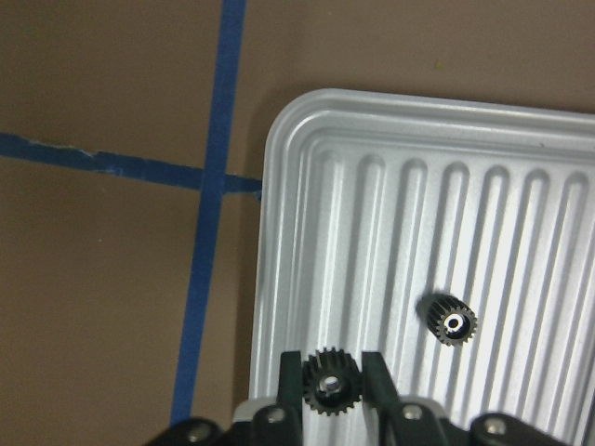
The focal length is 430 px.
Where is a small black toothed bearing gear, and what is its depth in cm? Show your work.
Position in the image: (451, 321)
Edges: (427, 320), (476, 320)
Apparent size = 476 - 427 = 49 px
True size: about 2.3 cm
Depth = focal length * true size / apparent size = 430 * 2.3 / 49 = 20.2 cm
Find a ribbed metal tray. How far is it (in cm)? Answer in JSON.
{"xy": [400, 197], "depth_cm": 20.4}
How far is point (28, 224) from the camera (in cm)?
19.6
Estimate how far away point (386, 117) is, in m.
0.20
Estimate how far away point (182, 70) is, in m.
0.19
